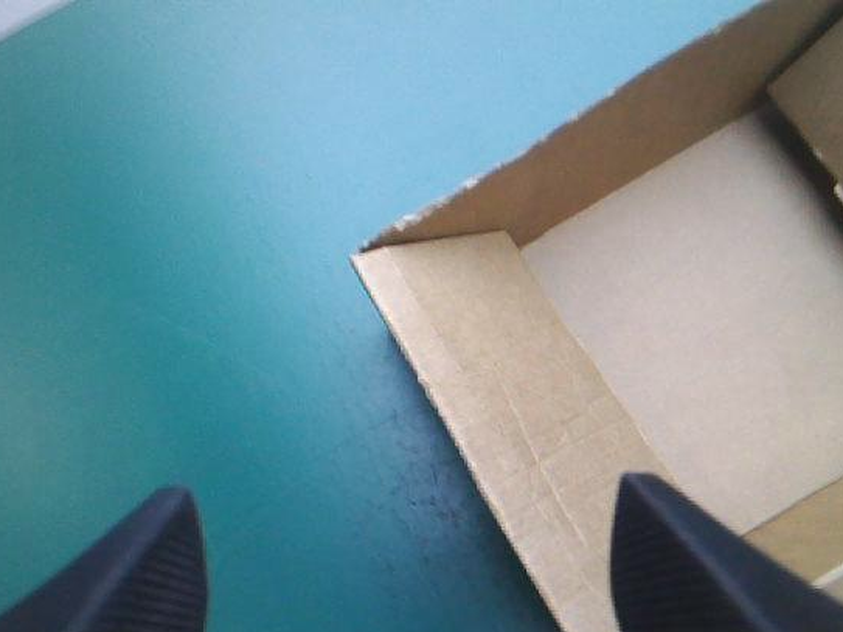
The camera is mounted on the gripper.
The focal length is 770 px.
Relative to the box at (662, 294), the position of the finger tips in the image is lower.
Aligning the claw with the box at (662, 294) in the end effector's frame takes 13 centimetres to the right and 5 centimetres down.
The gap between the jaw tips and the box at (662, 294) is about 31 centimetres.
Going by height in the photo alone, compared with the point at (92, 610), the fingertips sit higher.
